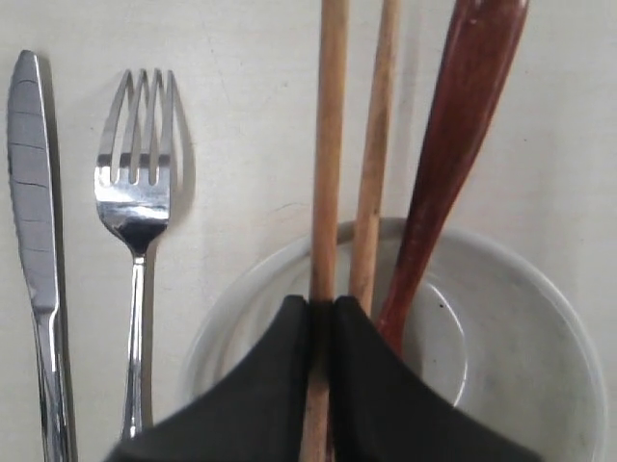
[request] i need the depth for the bowl near (540, 319)
Use mm. Tell me briefly.
[reply] The distance from the camera to the bowl near (540, 319) is 147 mm.
[request] i need the depth for the surface at (576, 266)
Use mm. Tell me briefly.
[reply] The distance from the camera to the surface at (576, 266) is 191 mm.
[request] i need the depth for the surface at (158, 213)
Use mm. Tell me briefly.
[reply] The distance from the camera to the surface at (158, 213) is 181 mm.
[request] i need the depth for the surface at (388, 116)
Use mm. Tell me briefly.
[reply] The distance from the camera to the surface at (388, 116) is 184 mm.
[request] i need the depth for the surface at (559, 194)
Use mm. Tell me briefly.
[reply] The distance from the camera to the surface at (559, 194) is 188 mm.
[request] i need the depth for the surface at (144, 166)
Use mm. Tell me briefly.
[reply] The distance from the camera to the surface at (144, 166) is 180 mm.
[request] What is the distance between the camera and the surface at (606, 276)? Use mm. Tell me briefly.
[reply] The surface at (606, 276) is at a depth of 191 mm.
